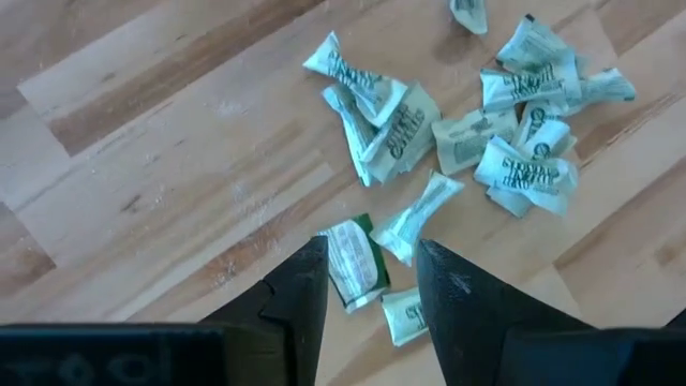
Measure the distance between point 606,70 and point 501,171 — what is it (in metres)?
0.113

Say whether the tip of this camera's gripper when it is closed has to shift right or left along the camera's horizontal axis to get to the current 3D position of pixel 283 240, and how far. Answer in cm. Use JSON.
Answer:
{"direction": "left", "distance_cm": 4.7}

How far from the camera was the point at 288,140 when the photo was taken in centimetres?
20.3

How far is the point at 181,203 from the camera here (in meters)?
0.194

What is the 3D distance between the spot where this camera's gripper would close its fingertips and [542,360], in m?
0.063

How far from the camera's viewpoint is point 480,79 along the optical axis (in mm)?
221

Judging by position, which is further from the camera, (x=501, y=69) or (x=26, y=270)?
(x=501, y=69)

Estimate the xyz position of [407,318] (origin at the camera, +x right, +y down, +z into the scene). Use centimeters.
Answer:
(3.8, 7.5, 21.3)

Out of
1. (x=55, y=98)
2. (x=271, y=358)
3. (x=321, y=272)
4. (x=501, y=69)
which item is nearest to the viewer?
(x=271, y=358)

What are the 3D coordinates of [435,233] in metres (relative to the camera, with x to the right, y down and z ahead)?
(0.057, 0.023, 0.219)

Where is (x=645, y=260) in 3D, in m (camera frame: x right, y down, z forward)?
(0.216, 0.046, 0.246)

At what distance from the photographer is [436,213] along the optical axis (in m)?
0.218

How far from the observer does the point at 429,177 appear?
217 millimetres

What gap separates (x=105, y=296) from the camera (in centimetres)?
18.9

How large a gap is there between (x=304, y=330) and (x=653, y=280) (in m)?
0.292

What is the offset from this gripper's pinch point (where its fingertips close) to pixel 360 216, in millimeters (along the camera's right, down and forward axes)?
(-1, -7, 101)

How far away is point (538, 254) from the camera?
0.232 metres

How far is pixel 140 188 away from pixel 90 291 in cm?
6.2

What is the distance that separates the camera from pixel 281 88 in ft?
0.659

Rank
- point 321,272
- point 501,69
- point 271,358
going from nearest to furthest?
point 271,358
point 321,272
point 501,69

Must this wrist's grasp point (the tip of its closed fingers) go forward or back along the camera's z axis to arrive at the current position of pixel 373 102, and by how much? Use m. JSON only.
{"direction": "forward", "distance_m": 0.081}

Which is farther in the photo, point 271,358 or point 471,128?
point 471,128

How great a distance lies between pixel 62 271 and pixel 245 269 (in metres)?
0.096

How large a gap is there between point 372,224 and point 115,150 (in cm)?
15.0

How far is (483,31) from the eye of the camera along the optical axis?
21.4cm

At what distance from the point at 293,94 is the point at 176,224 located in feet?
0.325
